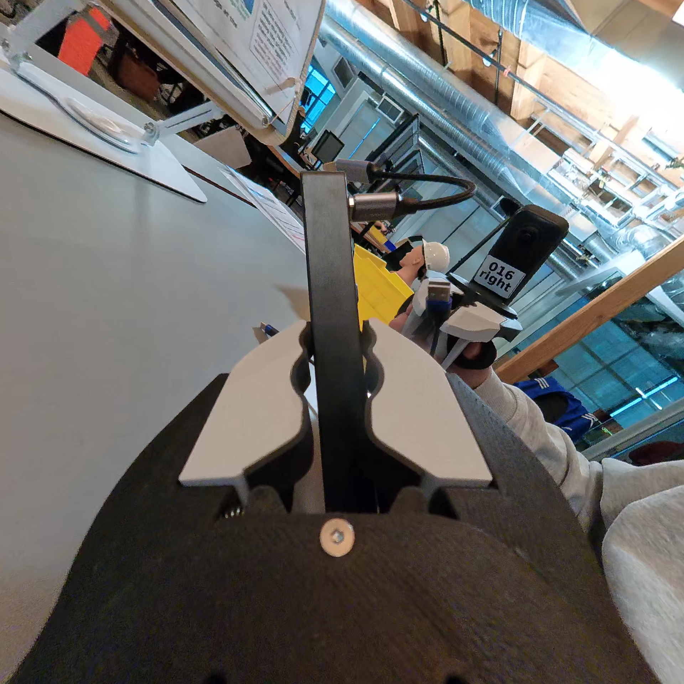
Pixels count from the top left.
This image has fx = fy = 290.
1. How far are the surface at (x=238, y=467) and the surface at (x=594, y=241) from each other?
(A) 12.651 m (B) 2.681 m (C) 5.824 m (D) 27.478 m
C
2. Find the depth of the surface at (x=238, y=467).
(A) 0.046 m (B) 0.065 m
B
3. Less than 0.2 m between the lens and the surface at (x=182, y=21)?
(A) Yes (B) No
B
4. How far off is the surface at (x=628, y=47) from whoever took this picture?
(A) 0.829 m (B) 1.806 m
B
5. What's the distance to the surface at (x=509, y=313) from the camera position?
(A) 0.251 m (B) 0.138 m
A
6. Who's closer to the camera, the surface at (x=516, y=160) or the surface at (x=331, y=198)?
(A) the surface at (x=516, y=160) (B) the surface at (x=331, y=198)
B
